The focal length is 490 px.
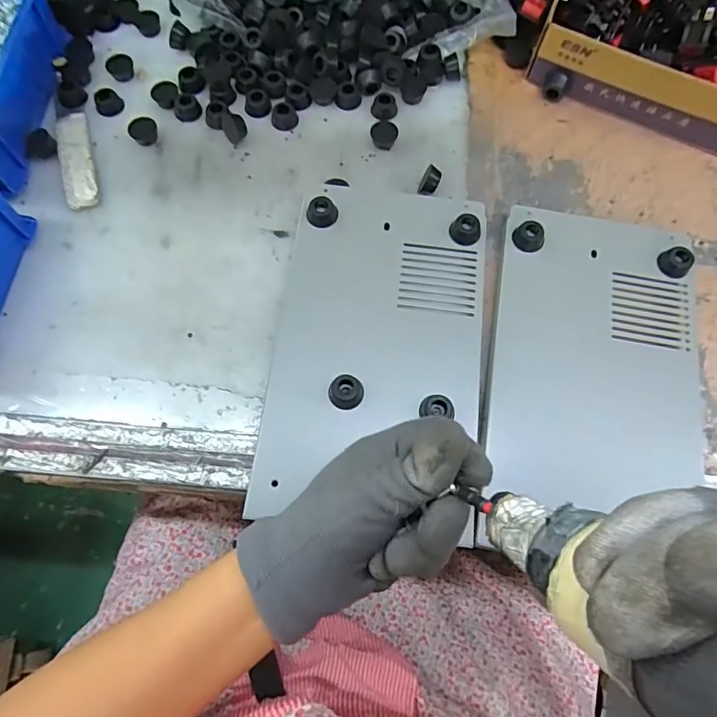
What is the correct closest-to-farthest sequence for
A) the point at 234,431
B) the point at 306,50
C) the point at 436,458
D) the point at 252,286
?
1. the point at 436,458
2. the point at 234,431
3. the point at 252,286
4. the point at 306,50

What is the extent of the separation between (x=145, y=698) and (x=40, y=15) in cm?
54.2

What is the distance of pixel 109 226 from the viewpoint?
0.42m

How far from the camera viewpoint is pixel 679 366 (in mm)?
371

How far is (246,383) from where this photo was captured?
1.244 ft

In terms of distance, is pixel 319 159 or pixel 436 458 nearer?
pixel 436 458

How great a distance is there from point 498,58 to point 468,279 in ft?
0.83

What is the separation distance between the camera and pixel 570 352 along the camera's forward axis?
37.2 cm

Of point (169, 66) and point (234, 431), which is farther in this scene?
point (169, 66)

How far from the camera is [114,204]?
1.411ft

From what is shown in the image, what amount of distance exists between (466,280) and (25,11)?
0.44 metres

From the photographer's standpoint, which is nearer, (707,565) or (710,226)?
(707,565)

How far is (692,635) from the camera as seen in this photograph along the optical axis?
0.11 m

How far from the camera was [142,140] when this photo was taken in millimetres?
446

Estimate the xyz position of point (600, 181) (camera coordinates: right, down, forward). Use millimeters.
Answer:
(218, -160, 443)

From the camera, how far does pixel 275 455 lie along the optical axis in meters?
0.34

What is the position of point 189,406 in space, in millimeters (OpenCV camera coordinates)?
(-128, 36, 373)

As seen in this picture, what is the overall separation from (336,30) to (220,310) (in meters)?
0.29

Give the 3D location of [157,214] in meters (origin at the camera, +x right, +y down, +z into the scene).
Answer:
(-0.175, -0.126, 0.430)

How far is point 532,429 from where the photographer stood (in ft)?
1.14

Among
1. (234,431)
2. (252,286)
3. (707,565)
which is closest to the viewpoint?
(707,565)

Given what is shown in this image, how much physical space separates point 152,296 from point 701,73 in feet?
1.62

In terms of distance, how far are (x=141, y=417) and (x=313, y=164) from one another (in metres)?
0.26
